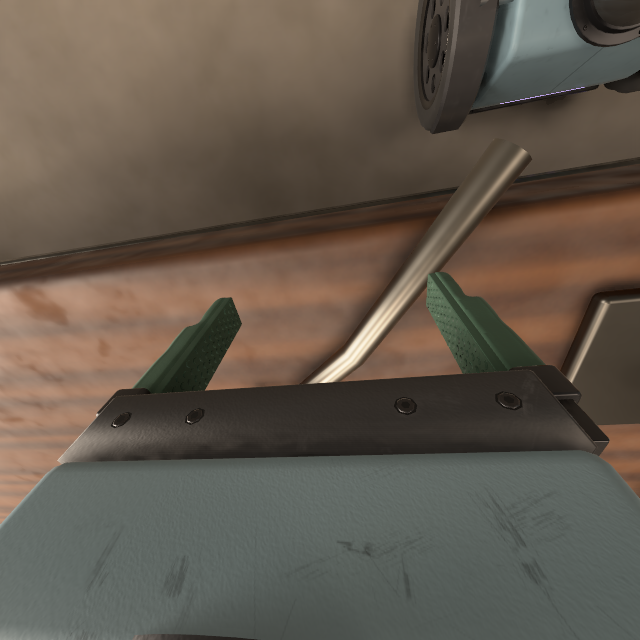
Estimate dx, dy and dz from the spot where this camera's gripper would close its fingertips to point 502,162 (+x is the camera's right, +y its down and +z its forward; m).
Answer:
(0.094, -0.073, -0.012)

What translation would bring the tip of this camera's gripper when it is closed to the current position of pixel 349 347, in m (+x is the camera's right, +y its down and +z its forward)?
(0.021, 0.034, 0.067)

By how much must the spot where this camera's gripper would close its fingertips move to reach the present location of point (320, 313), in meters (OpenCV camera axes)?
(-0.004, 0.006, 0.072)

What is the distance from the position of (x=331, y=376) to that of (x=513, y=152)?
191mm

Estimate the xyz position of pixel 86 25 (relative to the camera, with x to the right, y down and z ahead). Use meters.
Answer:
(-0.669, -0.843, 0.750)

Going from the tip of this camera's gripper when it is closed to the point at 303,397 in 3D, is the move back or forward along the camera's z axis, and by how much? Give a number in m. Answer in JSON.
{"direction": "back", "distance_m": 0.088}

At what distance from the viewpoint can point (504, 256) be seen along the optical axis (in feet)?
0.619

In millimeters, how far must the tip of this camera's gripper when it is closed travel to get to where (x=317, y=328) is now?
83

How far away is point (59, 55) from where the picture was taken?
2.588 ft

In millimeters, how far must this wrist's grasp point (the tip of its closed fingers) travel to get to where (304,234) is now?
73

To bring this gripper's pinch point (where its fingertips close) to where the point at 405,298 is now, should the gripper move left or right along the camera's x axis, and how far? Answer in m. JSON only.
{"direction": "right", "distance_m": 0.057}

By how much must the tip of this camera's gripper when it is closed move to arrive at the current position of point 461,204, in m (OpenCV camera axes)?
(0.080, -0.057, 0.003)

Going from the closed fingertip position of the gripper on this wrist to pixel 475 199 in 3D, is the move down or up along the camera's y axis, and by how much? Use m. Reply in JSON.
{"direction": "up", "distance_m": 0.058}

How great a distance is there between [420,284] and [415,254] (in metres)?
0.021

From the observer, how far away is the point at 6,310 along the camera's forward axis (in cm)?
24.4

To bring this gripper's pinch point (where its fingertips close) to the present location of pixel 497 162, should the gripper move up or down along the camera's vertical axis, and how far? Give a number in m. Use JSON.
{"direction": "up", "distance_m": 0.074}

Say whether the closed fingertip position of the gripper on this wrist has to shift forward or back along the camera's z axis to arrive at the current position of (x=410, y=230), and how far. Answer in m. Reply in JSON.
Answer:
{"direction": "forward", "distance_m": 0.032}

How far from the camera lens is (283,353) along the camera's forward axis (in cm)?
25.1

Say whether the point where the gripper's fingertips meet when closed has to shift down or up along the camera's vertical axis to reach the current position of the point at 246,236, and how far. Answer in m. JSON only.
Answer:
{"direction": "up", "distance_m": 0.060}
